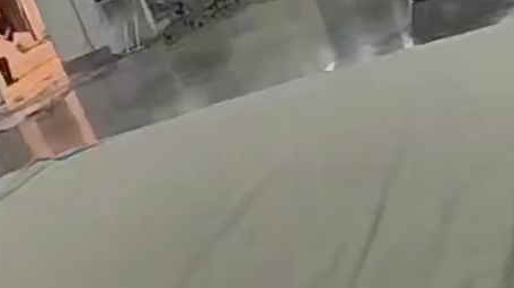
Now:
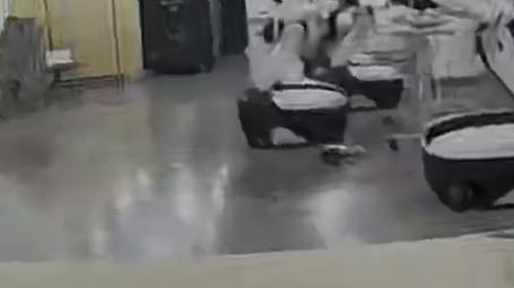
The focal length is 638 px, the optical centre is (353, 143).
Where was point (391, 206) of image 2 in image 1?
out of view
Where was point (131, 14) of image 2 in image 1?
out of view
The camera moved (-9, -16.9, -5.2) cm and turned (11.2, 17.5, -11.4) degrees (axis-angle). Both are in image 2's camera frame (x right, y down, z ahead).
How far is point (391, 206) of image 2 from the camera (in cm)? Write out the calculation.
In image 1: out of view, so can't triangulate
Depth by eye ≈ 291.6 cm
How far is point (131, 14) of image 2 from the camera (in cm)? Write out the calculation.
In image 1: out of view, so can't triangulate
Depth by eye ≈ 772.5 cm
